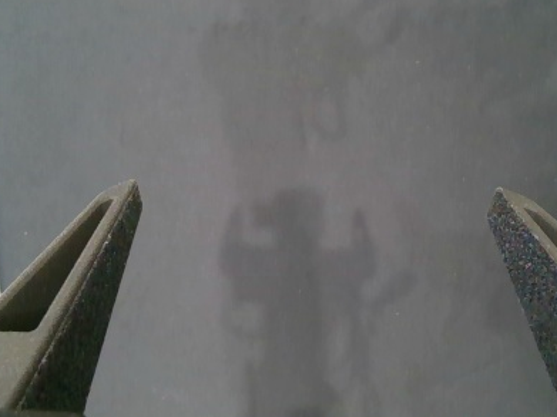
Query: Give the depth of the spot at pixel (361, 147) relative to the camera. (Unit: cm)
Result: 40.2 centimeters
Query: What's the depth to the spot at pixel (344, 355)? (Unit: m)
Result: 0.414 meters
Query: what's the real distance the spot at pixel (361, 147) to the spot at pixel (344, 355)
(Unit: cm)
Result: 18.6 centimeters
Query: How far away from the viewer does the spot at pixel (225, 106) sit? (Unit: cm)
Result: 40.2 centimeters
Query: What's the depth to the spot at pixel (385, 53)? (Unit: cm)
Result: 39.7 centimeters
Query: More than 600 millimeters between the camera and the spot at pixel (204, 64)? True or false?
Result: false
